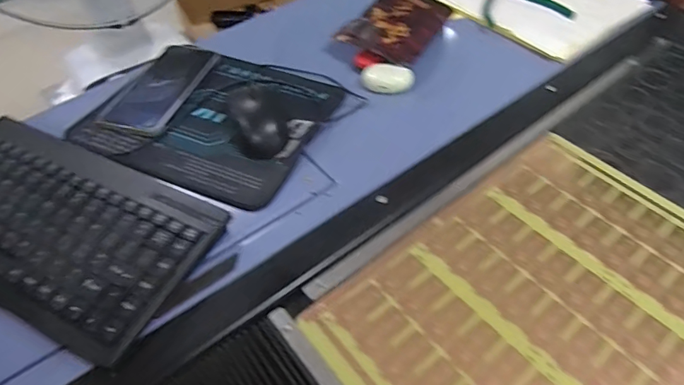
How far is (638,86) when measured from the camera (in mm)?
529

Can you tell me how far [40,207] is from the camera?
0.389 metres

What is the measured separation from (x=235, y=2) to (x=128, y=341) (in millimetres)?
1048

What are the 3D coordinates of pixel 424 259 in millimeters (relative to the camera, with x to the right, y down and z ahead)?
(71, 57, 384)

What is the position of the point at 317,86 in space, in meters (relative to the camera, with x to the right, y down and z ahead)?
(-0.029, -0.128, 0.543)

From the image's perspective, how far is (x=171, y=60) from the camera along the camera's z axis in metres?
0.564

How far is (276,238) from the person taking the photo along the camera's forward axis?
401 mm

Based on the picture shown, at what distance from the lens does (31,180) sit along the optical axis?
41.0cm

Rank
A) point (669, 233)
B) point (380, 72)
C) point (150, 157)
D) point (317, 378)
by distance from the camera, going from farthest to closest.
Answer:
point (380, 72) > point (150, 157) > point (669, 233) > point (317, 378)

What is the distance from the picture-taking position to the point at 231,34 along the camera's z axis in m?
0.606

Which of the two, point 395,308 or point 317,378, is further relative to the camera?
point 395,308

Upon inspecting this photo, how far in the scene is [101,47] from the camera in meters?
0.924

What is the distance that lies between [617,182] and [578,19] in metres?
0.300

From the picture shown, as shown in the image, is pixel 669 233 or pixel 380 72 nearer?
pixel 669 233

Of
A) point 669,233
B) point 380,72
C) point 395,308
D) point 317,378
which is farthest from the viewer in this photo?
point 380,72

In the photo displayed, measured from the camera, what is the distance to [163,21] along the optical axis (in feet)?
3.353

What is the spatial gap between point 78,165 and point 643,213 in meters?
0.527

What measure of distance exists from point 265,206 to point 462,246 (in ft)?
0.601

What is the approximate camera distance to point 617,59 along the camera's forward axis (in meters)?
0.566

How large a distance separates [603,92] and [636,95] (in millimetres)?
34

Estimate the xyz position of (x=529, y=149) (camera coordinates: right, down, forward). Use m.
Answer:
(0.195, -0.044, 0.467)

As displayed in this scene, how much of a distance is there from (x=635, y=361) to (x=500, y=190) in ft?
0.573

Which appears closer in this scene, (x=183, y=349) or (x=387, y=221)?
(x=183, y=349)
